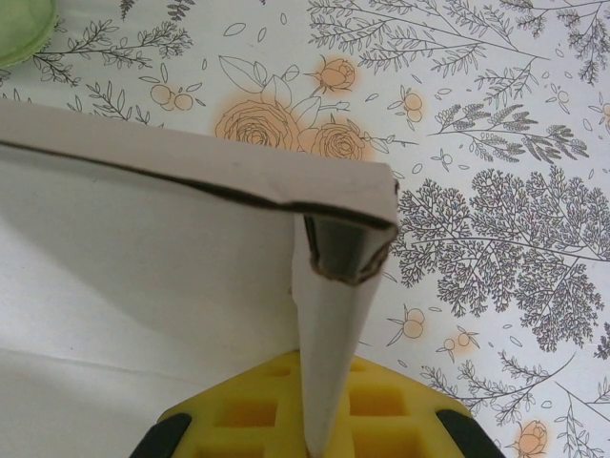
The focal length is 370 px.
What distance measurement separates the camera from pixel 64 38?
6.44 inches

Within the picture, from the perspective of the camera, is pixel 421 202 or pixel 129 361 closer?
pixel 129 361

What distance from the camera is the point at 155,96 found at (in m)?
0.171

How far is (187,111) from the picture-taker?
173 mm

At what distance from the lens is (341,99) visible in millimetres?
194

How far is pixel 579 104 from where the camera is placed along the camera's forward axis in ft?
0.772

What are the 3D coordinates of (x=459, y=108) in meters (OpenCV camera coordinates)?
(0.087, -0.069, 0.212)

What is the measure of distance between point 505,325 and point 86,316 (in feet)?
0.657

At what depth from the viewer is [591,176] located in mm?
231

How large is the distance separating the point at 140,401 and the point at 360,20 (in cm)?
21.2

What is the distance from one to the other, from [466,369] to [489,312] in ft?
0.109

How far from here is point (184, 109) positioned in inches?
6.81

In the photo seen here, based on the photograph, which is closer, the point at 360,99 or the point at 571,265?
the point at 360,99

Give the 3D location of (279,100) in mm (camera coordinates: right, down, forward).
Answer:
(-14, -64, 185)

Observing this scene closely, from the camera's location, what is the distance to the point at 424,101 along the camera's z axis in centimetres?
20.6

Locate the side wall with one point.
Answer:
(329,315)

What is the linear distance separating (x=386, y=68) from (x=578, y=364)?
0.657 feet

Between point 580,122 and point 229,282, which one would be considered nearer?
point 229,282
